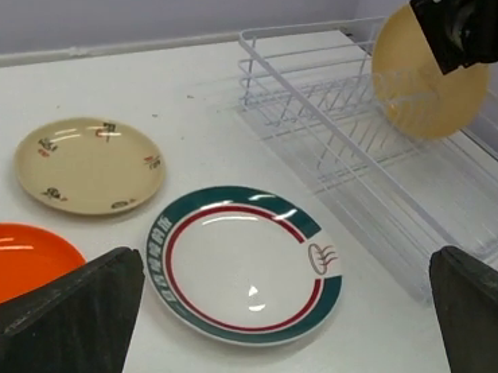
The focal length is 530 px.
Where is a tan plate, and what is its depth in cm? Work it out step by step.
Pixel: (82, 166)
Endpoints: (16, 166), (164, 166)
Size in the image = 164 - 16 = 148 px
True size ≈ 14.8 cm
Depth = focal length × true size / size in the image = 530 × 14.8 / 148 = 53.0 cm
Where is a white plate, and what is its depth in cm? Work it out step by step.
Pixel: (241, 264)
Endpoints: (155, 222), (332, 310)
Size in the image = √((332 - 155)² + (310 - 222)²) = 198 px
True size ≈ 19.6 cm
Depth = focal length × true size / size in the image = 530 × 19.6 / 198 = 52.5 cm
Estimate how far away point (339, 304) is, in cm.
54.2
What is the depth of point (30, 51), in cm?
69.5
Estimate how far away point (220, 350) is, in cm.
46.5
